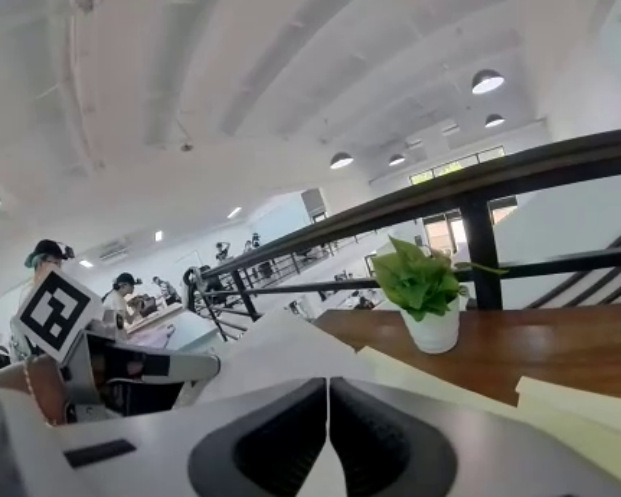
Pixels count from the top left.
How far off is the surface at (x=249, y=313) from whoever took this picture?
~1496 mm

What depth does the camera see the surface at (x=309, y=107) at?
~4096 mm

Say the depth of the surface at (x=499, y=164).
~316 mm

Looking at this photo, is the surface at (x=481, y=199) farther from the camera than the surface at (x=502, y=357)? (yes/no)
yes

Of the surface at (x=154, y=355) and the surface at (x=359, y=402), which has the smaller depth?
the surface at (x=359, y=402)

